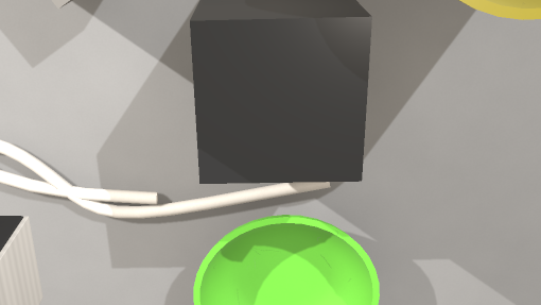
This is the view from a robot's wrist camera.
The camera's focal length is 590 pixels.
Prompt: Okay, the bowl located at (286, 287) versus the block located at (280, 86): which one's closer to the camera? Use a full sentence.
Response: Between the bowl located at (286, 287) and the block located at (280, 86), the one closer to the camera is the block.

Prompt: Estimate the camera's range to point (301, 260). Tell me briefly.
Response: Point (301, 260) has a depth from the camera of 285 millimeters.

Prompt: Compute the norm of the vector from the block located at (280, 86) to the bowl located at (286, 287). Use a full sentence.
Response: The straight-line distance between the block located at (280, 86) and the bowl located at (286, 287) is 130 millimeters.

Prompt: Tell me the distance from the viewpoint to point (408, 44). Tell me briefly.
Response: Measured from the camera, point (408, 44) is 249 millimeters away.

